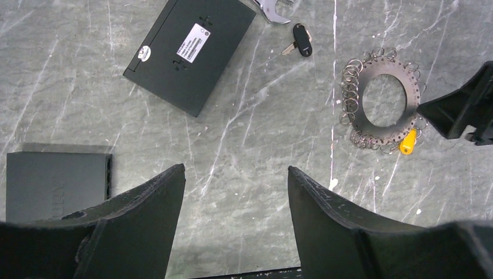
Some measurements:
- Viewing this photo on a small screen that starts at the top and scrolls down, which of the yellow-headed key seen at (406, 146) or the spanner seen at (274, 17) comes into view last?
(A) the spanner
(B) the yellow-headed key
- (B) the yellow-headed key
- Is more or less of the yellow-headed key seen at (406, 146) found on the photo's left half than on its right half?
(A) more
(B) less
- (B) less
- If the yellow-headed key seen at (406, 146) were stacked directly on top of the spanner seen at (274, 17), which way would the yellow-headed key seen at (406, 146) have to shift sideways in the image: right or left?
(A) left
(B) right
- (A) left
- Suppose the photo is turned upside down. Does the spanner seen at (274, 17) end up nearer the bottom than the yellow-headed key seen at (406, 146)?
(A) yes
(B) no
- (A) yes
